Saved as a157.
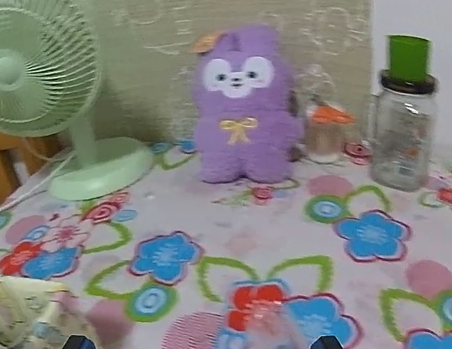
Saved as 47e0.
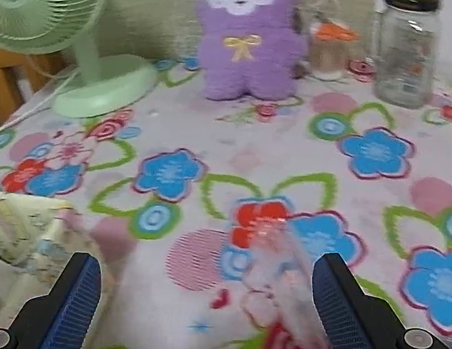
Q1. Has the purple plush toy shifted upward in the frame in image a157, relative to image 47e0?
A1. No.

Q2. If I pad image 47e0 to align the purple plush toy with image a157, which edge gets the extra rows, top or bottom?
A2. Top.

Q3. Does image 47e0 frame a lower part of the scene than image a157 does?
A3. Yes.

